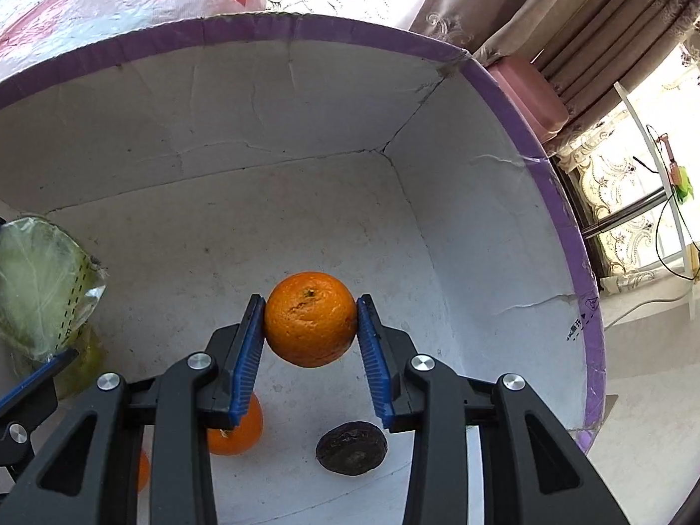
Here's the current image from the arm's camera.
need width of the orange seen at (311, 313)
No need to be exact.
approximately 3 cm
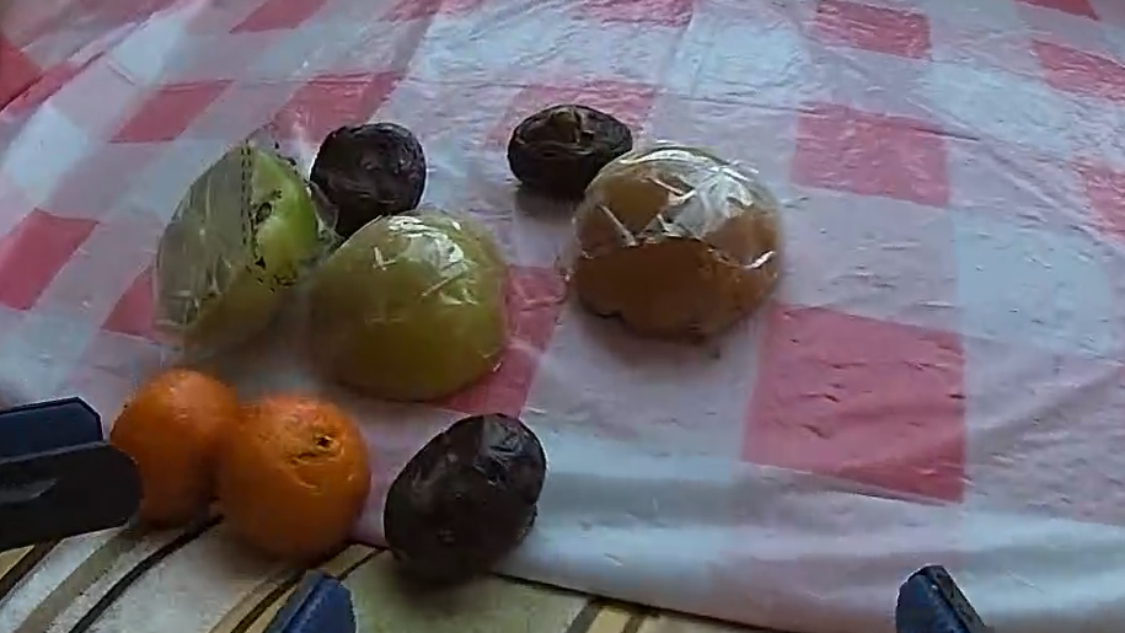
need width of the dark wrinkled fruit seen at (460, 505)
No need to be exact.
approximately 4 cm
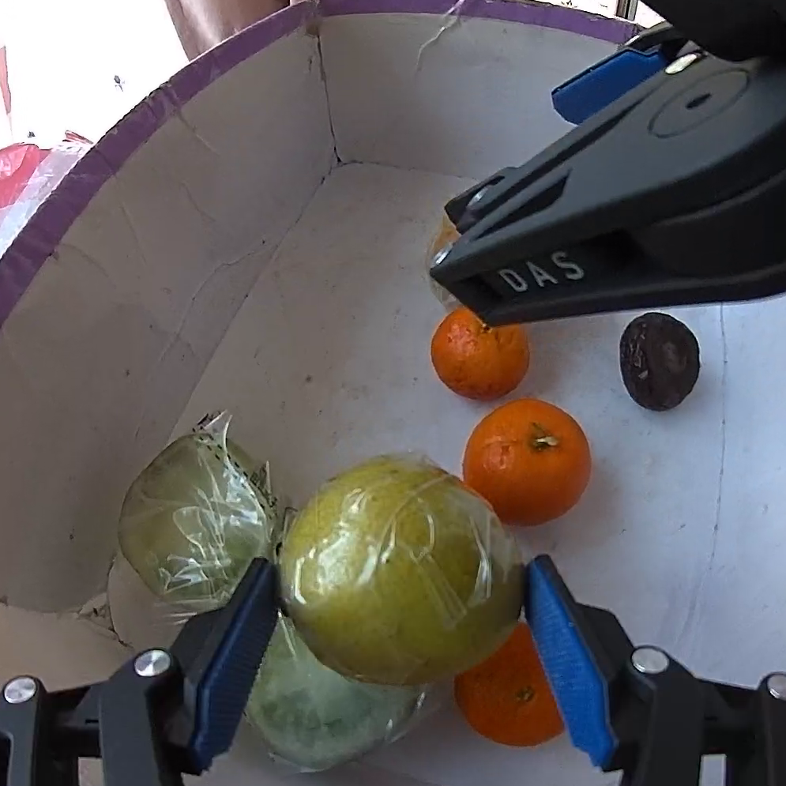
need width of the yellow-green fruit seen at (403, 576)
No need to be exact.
approximately 5 cm
